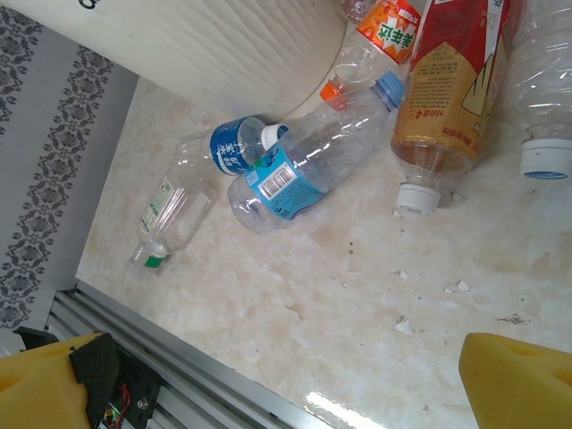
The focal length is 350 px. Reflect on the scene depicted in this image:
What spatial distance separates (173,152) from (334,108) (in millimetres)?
341

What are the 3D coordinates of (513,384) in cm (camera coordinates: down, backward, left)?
(3.5, -7.3, -4.8)

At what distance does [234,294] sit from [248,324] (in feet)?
0.138

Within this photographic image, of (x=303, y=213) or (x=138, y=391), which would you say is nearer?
(x=303, y=213)

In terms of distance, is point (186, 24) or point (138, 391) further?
point (138, 391)

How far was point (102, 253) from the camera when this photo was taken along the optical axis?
64.1cm

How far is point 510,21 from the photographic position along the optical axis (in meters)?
0.253

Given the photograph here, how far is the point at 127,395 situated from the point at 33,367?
0.479m

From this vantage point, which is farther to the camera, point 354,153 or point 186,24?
point 354,153

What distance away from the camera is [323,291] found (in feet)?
1.123

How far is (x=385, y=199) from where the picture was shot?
32.7 cm

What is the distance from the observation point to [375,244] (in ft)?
1.057

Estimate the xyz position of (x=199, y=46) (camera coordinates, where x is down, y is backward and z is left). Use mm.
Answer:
(-156, -316, 78)

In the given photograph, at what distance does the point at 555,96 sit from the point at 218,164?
31.4 centimetres

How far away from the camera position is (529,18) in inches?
9.75

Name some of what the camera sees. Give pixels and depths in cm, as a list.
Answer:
- amber-filled red-labelled bottle [450,81]: 24.9 cm
- blue-labelled bottle [295,165]: 32.0 cm
- marble-patterned table [357,295]: 32.0 cm

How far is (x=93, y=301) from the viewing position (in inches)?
25.09

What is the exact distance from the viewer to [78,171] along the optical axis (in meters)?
0.728
